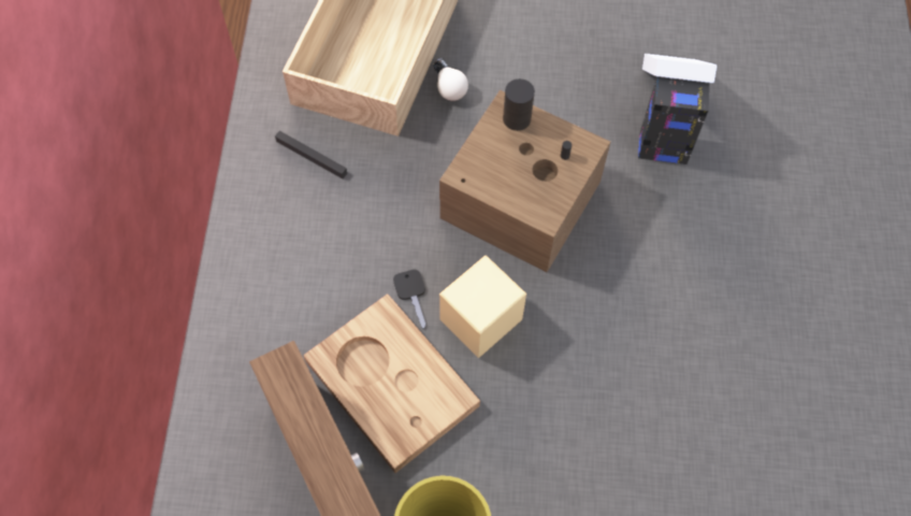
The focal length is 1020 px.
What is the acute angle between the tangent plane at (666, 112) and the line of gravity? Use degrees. 0
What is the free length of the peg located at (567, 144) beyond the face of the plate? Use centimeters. 2
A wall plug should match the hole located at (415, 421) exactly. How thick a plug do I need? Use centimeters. 1
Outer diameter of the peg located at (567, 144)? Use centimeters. 1
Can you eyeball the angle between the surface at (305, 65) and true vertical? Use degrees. 1
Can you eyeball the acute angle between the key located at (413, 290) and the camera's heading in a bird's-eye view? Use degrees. 18
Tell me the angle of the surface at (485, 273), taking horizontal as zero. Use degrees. 0
